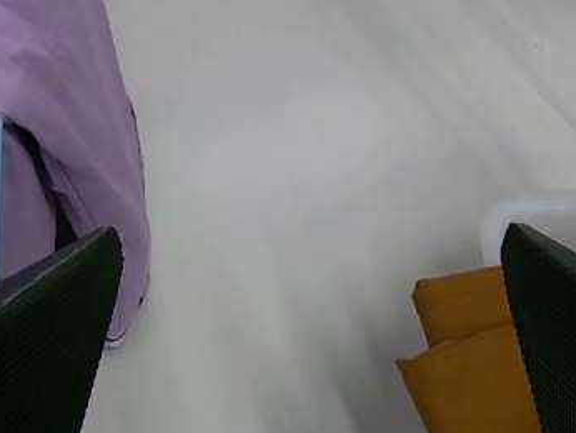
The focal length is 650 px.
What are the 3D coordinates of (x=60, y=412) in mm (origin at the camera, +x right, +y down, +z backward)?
(-40, 34, -118)

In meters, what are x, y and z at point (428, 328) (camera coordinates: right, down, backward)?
(0.078, 0.061, -0.360)

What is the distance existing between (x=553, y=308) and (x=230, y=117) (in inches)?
19.86

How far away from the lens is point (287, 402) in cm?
46.7

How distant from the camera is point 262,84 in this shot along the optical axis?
2.046 ft

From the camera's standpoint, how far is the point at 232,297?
1.664 feet

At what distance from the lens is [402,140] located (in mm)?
598

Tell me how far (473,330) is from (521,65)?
0.405m

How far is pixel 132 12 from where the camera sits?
0.665 m

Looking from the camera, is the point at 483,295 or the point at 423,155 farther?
the point at 423,155

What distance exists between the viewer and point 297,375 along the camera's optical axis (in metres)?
0.478

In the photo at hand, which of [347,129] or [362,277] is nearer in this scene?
[362,277]

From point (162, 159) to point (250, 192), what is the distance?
8.4 cm

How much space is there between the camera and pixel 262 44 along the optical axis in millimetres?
653

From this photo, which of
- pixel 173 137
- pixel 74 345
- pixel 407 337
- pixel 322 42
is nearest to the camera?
pixel 74 345

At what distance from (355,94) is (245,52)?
0.119 m

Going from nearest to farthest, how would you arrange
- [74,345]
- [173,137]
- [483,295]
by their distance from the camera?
[74,345], [483,295], [173,137]

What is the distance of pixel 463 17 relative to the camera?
0.697 m

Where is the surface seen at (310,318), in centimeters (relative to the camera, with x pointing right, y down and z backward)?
(1.8, 7.7, -50.1)

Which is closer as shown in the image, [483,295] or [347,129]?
[483,295]

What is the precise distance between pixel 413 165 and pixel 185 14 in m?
0.289

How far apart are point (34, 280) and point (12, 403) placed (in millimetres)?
21

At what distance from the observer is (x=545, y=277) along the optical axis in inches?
4.82
